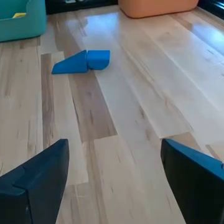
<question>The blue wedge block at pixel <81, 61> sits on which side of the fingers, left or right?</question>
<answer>It's left for the blue wedge block at pixel <81, 61>.</answer>
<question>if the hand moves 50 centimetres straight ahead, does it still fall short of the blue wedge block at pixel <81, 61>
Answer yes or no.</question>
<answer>no</answer>
